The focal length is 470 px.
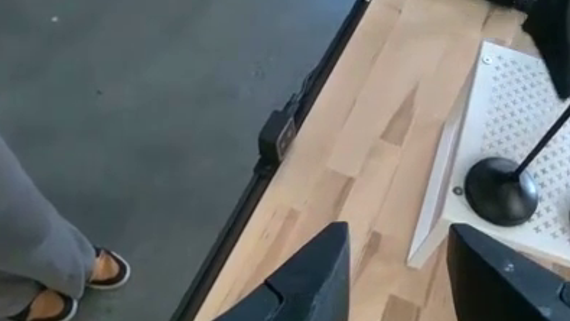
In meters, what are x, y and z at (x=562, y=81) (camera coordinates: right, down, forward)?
(0.191, -0.055, 0.297)

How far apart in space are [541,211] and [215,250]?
35.0 centimetres

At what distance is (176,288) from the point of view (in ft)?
4.59

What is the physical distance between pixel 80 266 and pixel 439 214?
3.176 feet

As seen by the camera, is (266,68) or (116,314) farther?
(266,68)

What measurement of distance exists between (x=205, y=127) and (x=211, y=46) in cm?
36.9

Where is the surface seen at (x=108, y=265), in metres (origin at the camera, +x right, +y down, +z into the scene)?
(-0.465, 0.283, 1.351)

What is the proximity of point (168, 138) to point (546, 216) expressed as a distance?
1401 mm

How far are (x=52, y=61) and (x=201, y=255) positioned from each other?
932 millimetres

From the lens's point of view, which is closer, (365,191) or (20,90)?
(365,191)

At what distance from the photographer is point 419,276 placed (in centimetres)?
52.7

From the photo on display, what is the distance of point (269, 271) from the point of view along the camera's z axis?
1.756 feet

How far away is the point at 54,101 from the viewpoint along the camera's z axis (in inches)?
67.95

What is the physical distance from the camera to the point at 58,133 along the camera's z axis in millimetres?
1662

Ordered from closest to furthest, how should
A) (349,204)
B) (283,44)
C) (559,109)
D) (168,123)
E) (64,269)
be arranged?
(559,109)
(349,204)
(64,269)
(168,123)
(283,44)

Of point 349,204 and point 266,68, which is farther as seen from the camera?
point 266,68

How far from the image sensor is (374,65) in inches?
27.12

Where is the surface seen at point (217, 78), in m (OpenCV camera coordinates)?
(-0.238, -0.298, 1.773)

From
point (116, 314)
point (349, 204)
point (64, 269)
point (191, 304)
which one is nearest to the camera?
point (191, 304)

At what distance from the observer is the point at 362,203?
57.6 cm

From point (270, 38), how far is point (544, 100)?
150.5 cm

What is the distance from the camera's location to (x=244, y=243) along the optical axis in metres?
0.55

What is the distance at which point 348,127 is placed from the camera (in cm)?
63.3
